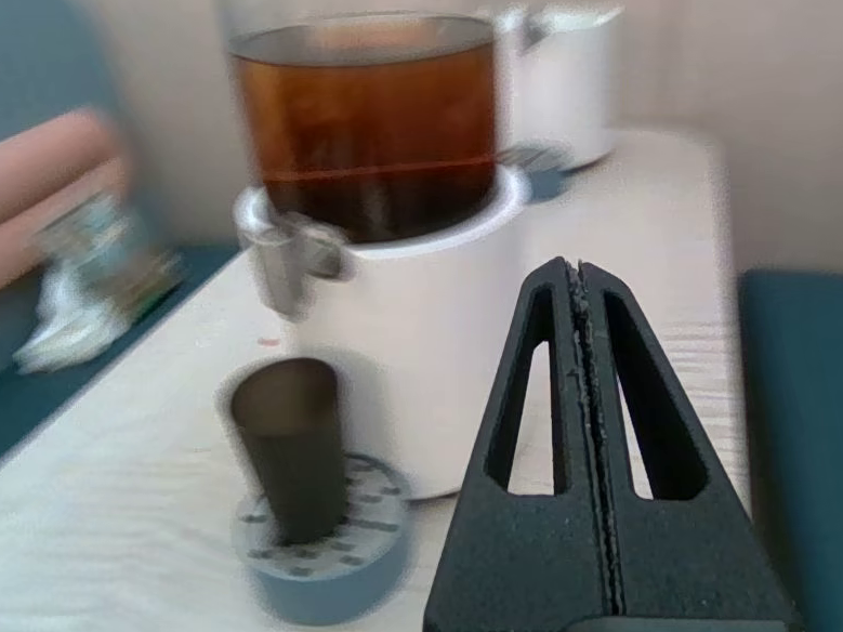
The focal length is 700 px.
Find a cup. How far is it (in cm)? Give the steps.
Location: (281, 403)
Endpoints: (279, 360), (294, 544)
Apparent span = √((294 - 279)² + (544 - 360)²) = 185 px
Physical span ≈ 12.7 cm
Distance from the camera = focal length × physical span / apparent span = 700 × 12.7 / 185 = 48.1 cm
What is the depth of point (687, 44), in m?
1.262
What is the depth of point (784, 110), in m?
1.297
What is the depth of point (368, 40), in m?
0.435
